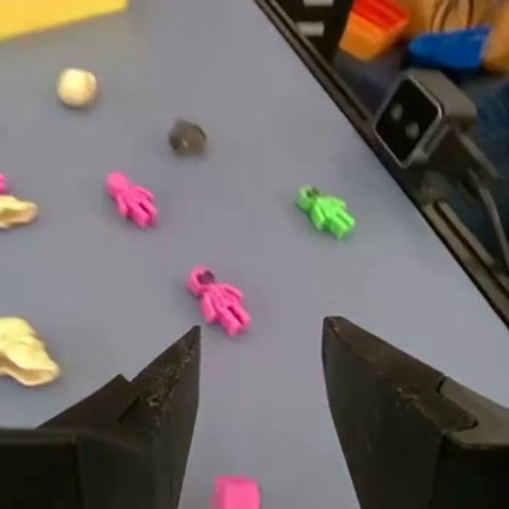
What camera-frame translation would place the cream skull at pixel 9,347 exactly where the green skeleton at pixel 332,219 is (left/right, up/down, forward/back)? 142 millimetres to the right; 54 millimetres up; 75 millimetres forward
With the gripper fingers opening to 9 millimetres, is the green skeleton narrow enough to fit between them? no
